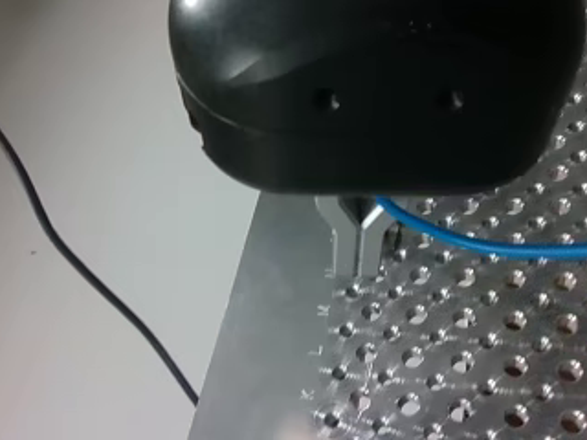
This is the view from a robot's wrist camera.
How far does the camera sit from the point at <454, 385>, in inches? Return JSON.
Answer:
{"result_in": 8.7}
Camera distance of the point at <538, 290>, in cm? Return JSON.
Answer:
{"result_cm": 23.4}
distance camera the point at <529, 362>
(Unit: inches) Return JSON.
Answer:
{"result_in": 8.6}
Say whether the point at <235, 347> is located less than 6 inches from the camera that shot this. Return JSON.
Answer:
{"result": false}
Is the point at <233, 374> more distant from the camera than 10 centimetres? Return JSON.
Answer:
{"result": true}
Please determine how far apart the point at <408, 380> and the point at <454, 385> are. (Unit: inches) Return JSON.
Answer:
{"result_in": 0.7}
